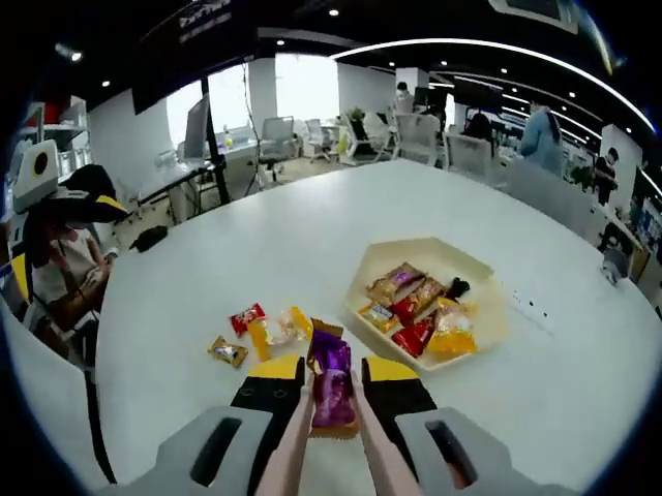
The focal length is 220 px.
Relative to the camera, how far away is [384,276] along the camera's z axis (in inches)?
10.81

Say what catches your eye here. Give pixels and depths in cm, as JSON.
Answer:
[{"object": "brown packet", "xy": [228, 351], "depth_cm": 20.2}, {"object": "yellow packet", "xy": [277, 329], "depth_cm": 21.6}, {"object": "purple snack packet", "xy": [333, 398], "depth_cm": 9.6}, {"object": "white table", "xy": [310, 238], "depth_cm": 39.0}, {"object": "red packet", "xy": [246, 316], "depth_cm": 23.6}]

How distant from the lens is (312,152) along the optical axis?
413.4 cm

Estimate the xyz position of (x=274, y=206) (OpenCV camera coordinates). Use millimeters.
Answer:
(-148, -122, 513)

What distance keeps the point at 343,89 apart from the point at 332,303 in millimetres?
6045

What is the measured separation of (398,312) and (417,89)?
412.1cm

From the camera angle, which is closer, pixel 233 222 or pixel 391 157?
pixel 233 222

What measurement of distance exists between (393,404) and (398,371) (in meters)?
0.024

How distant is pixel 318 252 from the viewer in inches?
13.92

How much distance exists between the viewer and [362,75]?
14.604 ft

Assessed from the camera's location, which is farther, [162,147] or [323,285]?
[162,147]

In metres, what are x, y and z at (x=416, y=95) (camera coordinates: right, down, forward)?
(1.408, -2.784, 2.852)

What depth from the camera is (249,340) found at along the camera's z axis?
0.730 feet

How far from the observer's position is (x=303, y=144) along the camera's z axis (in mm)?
4298

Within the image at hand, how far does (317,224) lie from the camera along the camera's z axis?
1.404 feet

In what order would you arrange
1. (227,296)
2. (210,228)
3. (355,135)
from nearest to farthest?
(227,296) → (210,228) → (355,135)

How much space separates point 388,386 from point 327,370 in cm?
5.1

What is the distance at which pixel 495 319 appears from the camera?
19.1 centimetres
